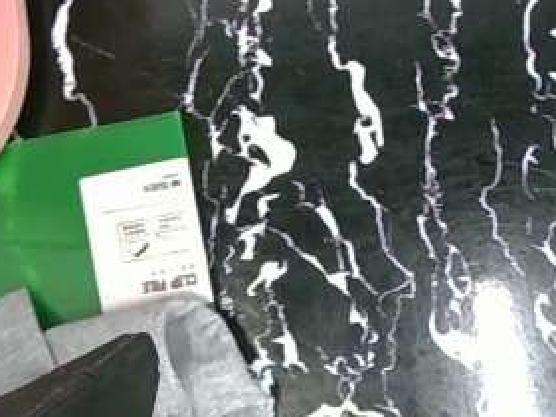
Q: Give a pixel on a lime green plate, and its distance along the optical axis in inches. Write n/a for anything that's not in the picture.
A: n/a
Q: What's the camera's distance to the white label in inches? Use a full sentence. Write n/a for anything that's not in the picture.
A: In this image, the depth of the white label is roughly 14.8 in.
